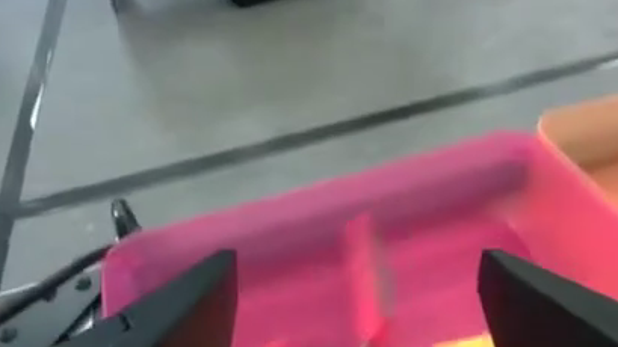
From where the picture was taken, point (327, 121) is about 1.86 m away.
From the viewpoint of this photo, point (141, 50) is 2.41 m away.
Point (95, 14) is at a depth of 2.75 m.
